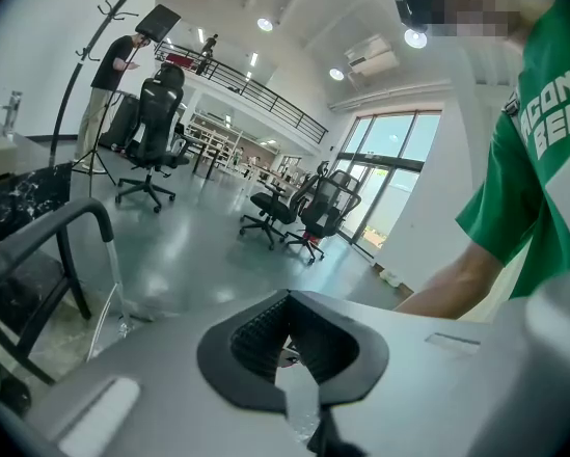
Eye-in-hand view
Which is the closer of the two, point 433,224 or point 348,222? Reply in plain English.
In the depth comparison of point 433,224 and point 348,222, the closer one is point 433,224.
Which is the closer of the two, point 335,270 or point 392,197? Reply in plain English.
In the depth comparison of point 335,270 and point 392,197, the closer one is point 335,270.
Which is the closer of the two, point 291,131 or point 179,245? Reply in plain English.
In the depth comparison of point 291,131 and point 179,245, the closer one is point 179,245.
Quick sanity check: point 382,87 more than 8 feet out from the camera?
yes
